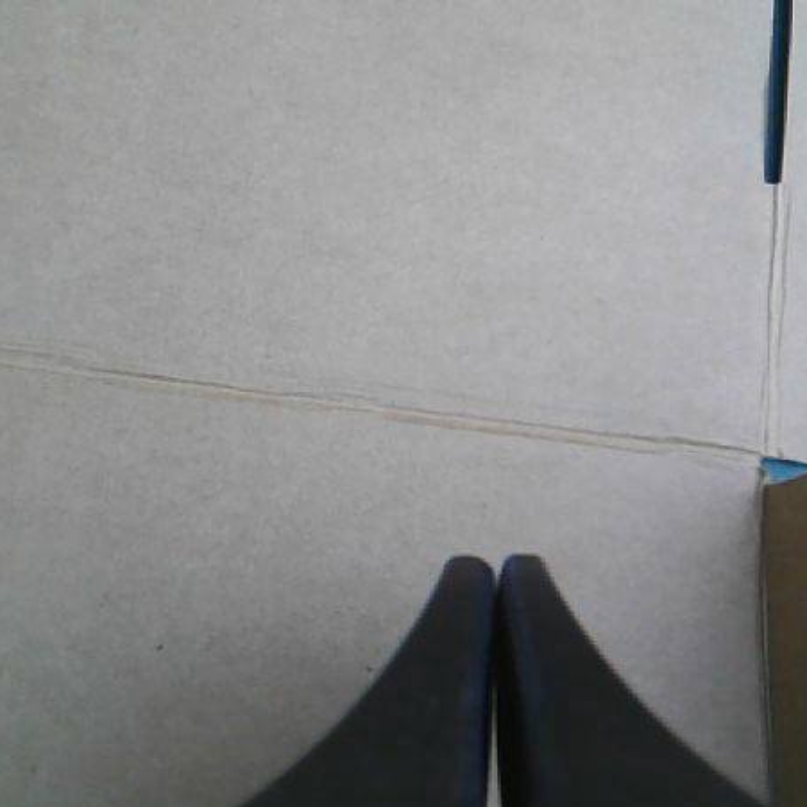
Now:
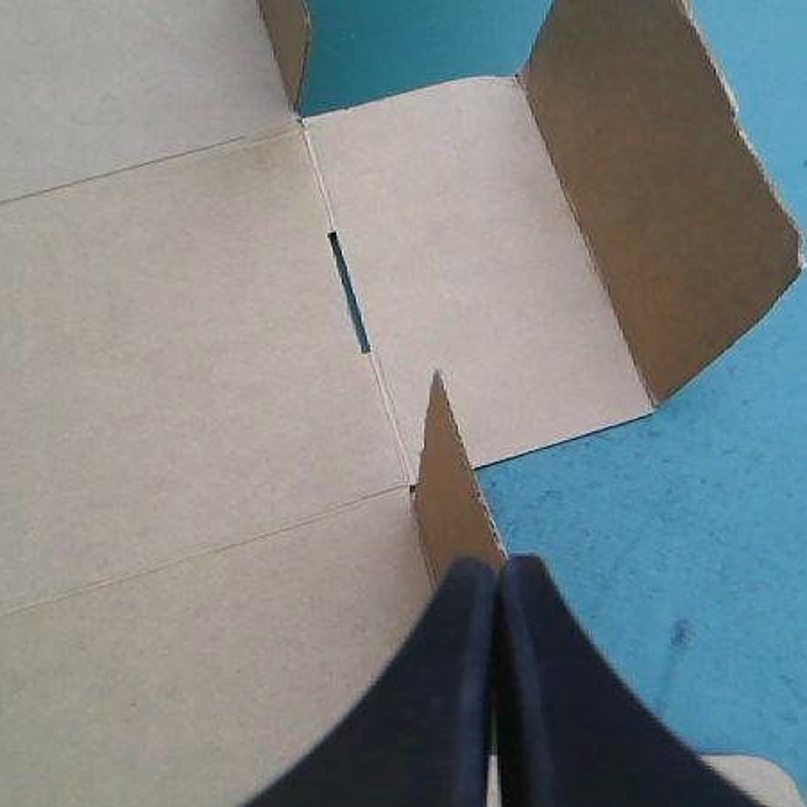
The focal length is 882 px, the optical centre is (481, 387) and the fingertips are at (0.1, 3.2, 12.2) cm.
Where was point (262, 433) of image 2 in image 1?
[541, 243]
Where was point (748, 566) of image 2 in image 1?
out of view
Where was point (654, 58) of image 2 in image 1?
out of view
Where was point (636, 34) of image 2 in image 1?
out of view
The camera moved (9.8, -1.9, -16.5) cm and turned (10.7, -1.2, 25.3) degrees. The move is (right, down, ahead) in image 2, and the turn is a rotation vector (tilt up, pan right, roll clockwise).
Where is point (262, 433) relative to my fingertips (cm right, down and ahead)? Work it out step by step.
Match in image 1: (541, 243)
Lens distortion: small
Without the rotation = (541, 243) rotated by (-10.7, 1.2, -25.3) degrees = (527, 388)
Shift in x = 527 - 262 = 265 px
Pixels from centre = 527 - 481 = 46 px
Depth = (focal length · move right - pixels from centre · move ahead) / shift = (882 · 9.8 - 46 · (-16.5)) / 265 = (8643.6 - (-759)) / 265 = 9402.6 / 265 = 35.5 cm
Right of the camera = (x - centre x) · depth / focal length = (262 - 481) · 35.5 / 882 = -8.8 cm
Down from the camera = (y - centre y) · depth / focal length = (433 - 387) · 35.5 / 882 = 1.9 cm
Offset = (right, down, depth) - fingertips = (-8.8, 1.9, 35.5) - (0.1, 3.2, 12.2) = (-8.9, -1.3, 23.3) cm
Is that point where the fingertips would close? no
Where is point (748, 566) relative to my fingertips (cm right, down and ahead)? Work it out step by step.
Match in image 1: out of view, so can't triangulate
Depth by eye ≈ 33.2 cm
Right of the camera = (x - centre x) · depth / focal length = (748 - 481) · 33.2 / 882 = 10.1 cm
Down from the camera = (y - centre y) · depth / focal length = (566 - 387) · 33.2 / 882 = 6.7 cm
Offset = (right, down, depth) - fingertips = (10.1, 6.7, 33.2) - (0.1, 3.2, 12.2) = (10.0, 3.5, 21.0) cm
Is that point where the fingertips would close? no
